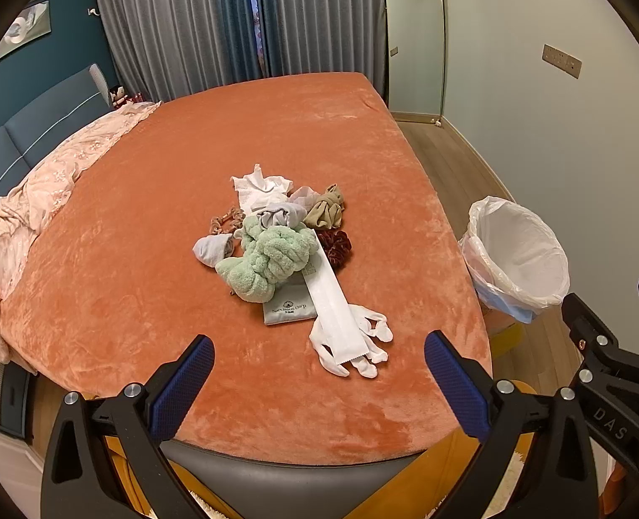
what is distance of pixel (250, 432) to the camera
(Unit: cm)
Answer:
26.6 cm
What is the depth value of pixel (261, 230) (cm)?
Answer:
37.3 cm
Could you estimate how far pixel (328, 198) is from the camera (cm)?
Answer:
46.1 cm
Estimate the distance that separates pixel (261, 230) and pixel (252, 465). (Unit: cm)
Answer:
33.3 cm
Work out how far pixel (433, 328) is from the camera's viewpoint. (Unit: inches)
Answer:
13.1 in
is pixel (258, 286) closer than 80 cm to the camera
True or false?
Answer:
true
